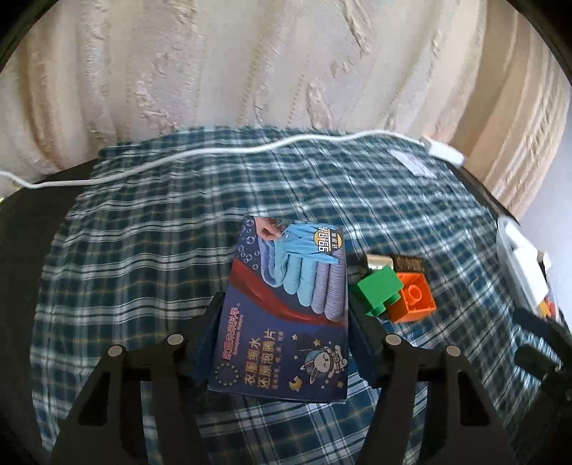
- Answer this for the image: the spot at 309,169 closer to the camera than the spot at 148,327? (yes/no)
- no
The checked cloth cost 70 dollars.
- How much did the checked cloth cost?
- The checked cloth cost 70 dollars.
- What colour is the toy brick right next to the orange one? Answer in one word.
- Green
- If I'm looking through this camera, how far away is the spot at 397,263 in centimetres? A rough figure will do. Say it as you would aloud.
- fifteen centimetres
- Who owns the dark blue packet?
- I can't tell from the photo who owns it.
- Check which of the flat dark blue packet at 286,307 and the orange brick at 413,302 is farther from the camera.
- the orange brick
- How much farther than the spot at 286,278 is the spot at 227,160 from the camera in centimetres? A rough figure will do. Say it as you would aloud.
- thirteen centimetres
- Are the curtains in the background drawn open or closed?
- Drawn closed
